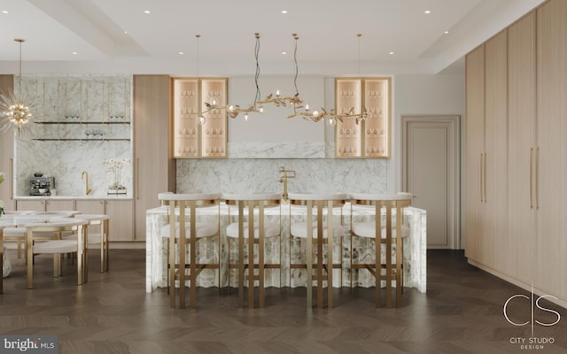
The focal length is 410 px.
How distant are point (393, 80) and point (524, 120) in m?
2.85

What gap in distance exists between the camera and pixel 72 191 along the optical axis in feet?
24.1

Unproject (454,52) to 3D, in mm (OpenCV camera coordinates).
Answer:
(2599, -1897, 6234)

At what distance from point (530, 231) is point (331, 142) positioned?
11.6 feet

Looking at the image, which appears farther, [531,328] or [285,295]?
[285,295]

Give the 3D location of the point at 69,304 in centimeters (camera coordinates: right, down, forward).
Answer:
(-201, 120, 384)

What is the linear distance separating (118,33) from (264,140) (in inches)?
109

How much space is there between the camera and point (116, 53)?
22.4 feet

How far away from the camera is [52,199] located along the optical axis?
6.73 meters

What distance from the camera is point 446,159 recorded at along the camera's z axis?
6.98 metres

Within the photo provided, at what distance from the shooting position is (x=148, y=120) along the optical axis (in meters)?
6.84

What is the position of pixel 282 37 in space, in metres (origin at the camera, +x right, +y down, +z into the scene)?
(-0.02, -1.91, 5.61)

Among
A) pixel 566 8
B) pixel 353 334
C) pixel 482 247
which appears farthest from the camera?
pixel 482 247

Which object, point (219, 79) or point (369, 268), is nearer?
point (369, 268)

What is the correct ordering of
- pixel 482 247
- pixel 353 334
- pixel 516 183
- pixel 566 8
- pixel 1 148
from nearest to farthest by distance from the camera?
pixel 353 334 < pixel 566 8 < pixel 516 183 < pixel 482 247 < pixel 1 148

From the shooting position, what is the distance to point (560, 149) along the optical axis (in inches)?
148

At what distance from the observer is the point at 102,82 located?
7.18 metres

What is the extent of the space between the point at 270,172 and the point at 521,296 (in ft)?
14.1

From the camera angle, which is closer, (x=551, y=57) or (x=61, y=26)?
(x=551, y=57)

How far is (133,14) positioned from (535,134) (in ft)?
15.1

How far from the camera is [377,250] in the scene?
12.5ft

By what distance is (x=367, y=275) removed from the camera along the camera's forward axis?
14.6 ft

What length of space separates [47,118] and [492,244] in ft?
23.9
